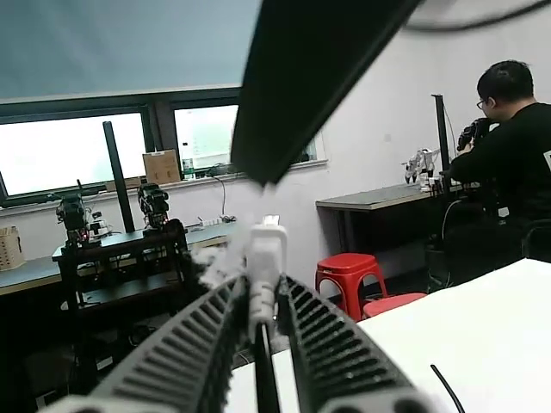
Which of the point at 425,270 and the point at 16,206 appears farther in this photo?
the point at 425,270

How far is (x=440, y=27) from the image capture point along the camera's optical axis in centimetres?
218.1

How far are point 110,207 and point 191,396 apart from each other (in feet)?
5.269

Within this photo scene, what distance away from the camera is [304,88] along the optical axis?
0.085 metres

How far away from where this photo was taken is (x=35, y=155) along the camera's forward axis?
1581mm

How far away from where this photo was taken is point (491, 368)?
0.392 m

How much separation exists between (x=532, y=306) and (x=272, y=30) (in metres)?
0.569

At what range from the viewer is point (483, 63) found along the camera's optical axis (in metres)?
2.277

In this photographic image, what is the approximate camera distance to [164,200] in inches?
40.51

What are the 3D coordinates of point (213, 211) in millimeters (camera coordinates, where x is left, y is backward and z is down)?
(289, -1777, 19)

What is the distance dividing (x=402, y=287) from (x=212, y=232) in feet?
3.556

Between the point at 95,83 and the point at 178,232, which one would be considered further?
the point at 95,83

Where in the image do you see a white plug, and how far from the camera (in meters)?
(265, 253), 0.126 meters

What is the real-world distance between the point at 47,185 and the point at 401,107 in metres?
1.760

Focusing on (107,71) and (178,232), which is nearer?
(178,232)

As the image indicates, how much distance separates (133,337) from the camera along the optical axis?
124.2cm

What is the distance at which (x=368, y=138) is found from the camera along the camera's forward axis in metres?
2.059

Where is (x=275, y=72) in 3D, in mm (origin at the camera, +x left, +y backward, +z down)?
(0, -86, -30)
